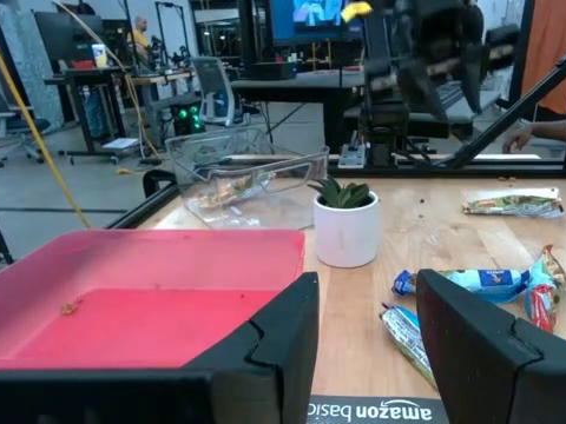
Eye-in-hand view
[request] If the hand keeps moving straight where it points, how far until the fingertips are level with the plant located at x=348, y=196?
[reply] 31.2 cm
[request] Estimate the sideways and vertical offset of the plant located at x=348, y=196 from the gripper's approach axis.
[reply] right: 1.0 cm, down: 6.9 cm
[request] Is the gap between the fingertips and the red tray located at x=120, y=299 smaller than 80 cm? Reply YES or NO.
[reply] YES
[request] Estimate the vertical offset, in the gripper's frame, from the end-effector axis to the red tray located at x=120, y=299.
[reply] down: 16.3 cm
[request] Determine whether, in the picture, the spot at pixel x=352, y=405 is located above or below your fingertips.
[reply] below
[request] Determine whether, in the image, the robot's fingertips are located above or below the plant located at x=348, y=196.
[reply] below
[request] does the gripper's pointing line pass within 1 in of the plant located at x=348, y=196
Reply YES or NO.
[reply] NO
